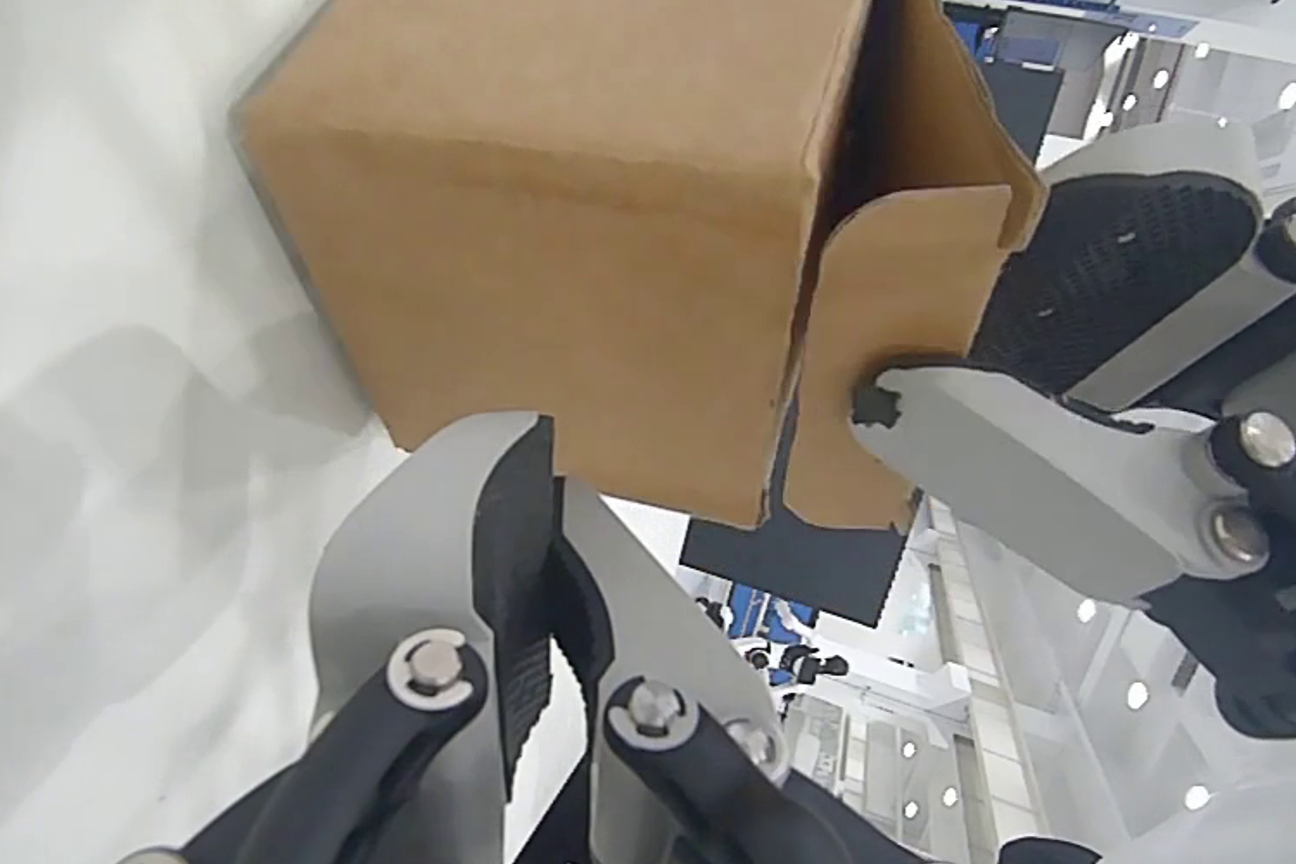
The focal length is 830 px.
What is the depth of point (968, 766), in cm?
577.3
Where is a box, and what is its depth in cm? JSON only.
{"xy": [626, 156], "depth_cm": 10.2}
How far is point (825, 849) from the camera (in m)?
0.069
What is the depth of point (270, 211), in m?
0.136
